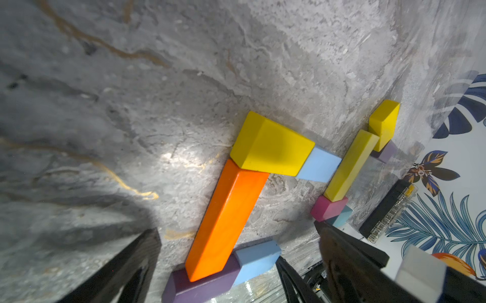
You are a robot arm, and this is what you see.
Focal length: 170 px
In image space from the wrist cam, does the gripper go up or down toward the short yellow wooden block near (x=270, y=148)? up
Along the approach direction, how far is the orange block near (x=240, y=185) past the fingertips? Give it in centimetres. Round it. Say it as you would aloud. two centimetres
What's the left-right separation from the fingertips to the long yellow block near (x=363, y=143)? Give it in centimetres. Round it. Say it as you would aloud. right by fourteen centimetres
Give the vertical distance between the gripper's pointing direction and the orange block near (x=240, y=185) in the hand-mounted camera view. Give it in centimetres. Round it. Say it as you would aloud. up by two centimetres
right shift needed to reach the magenta block near (x=326, y=209)? Write 1 for yes and 0 for no. 1
How far above or below the gripper's pointing line does the small purple block near (x=183, y=291) sit in the in-hand camera? Give it in centimetres. Round it. Say it as you would aloud. down by six centimetres
How deep is the long yellow block near (x=363, y=143) relative to the fingertips, in the gripper's pointing direction? Give it in centimetres. Round it. Say it as you would aloud. eleven centimetres
With 6 centimetres more along my pointing direction, would I still be short of the short yellow wooden block near (x=270, y=148)? Write 1 for yes and 0 for no. 0
